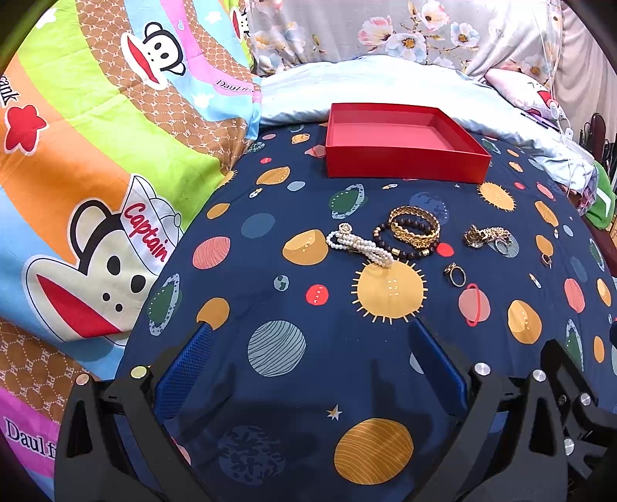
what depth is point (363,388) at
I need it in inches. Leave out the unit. 5.8
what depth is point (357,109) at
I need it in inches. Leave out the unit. 17.0
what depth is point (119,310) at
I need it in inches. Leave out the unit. 7.6
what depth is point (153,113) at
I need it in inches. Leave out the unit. 11.5
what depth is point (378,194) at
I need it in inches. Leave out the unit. 11.1
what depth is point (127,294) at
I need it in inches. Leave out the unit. 8.1
